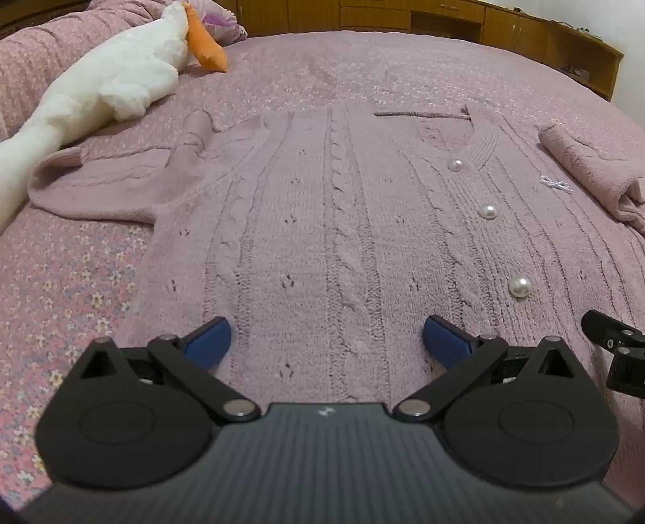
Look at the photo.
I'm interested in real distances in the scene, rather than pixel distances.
Tell me how far it is between the spot at (x=483, y=307) and the spot at (x=246, y=123).
12.0 in
What distance is there between the spot at (x=181, y=12) and the spot at (x=288, y=433)?
35.2 in
How far does the spot at (x=271, y=244) lie from the point of view of this shot?
7.1 in
distance the spot at (x=420, y=348) and the spot at (x=271, y=244)
4.1 in
camera to the spot at (x=288, y=433) distance pls
2.0 in
Is the camera more than 10 in away from the spot at (x=483, y=307)? True or false?
false
What's the camera's distance to the spot at (x=420, y=348)?
5.2 in
